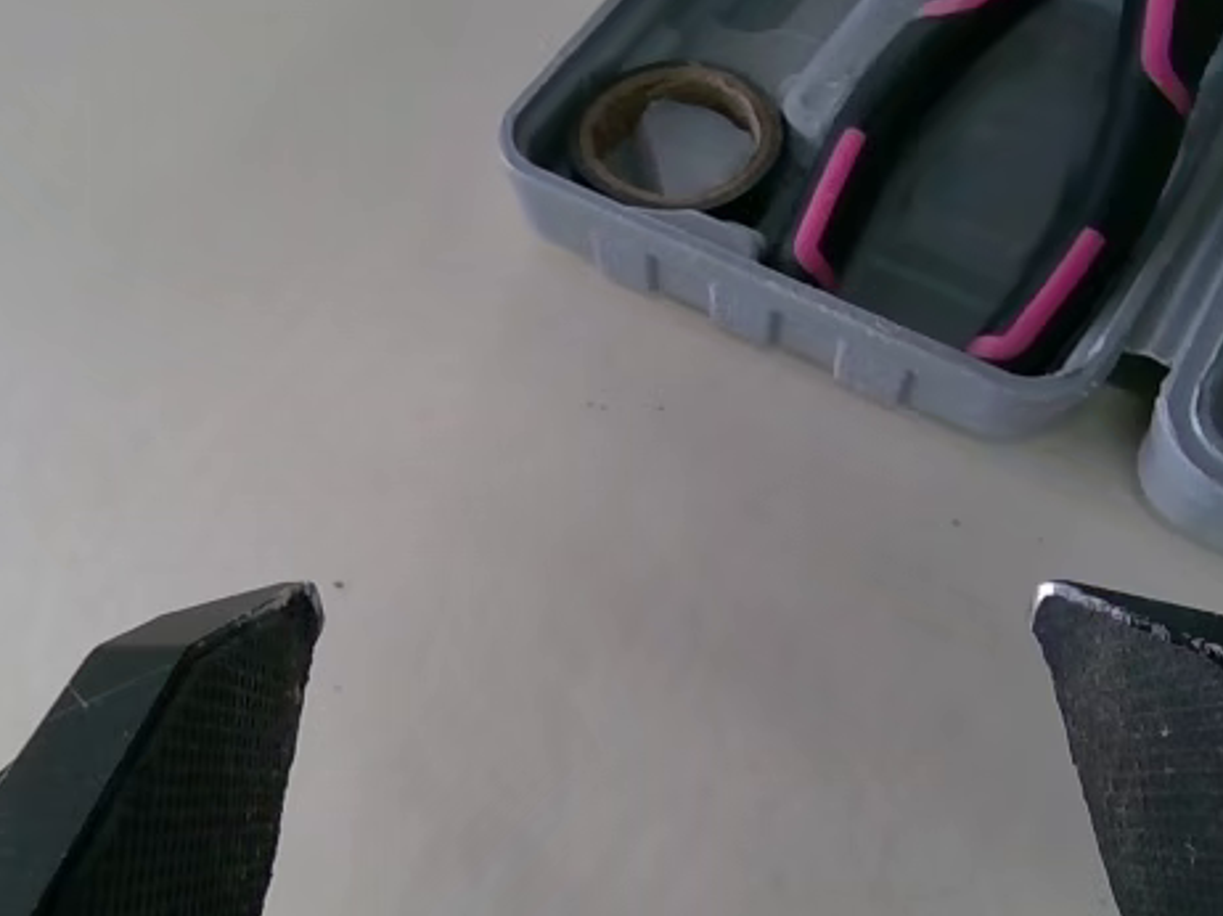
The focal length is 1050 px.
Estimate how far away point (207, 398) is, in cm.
19.6
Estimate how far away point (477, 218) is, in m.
0.212
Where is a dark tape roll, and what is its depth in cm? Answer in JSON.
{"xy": [734, 99], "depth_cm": 20.9}
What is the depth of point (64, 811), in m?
0.061
